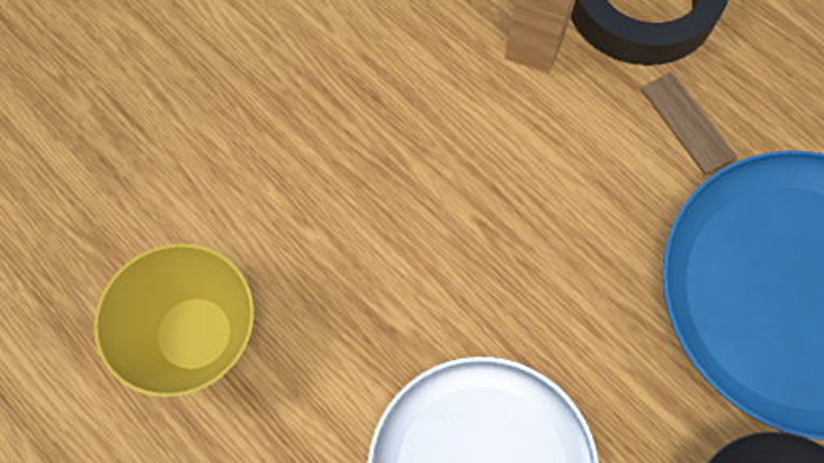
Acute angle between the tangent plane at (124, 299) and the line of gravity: 28°
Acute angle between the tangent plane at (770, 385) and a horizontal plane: 0°
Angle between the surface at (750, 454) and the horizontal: 51°
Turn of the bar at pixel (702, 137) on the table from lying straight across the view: 61°
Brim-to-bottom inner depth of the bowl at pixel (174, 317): 3.8 centimeters
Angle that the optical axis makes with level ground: 68°
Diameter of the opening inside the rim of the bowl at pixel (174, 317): 8.8 centimeters
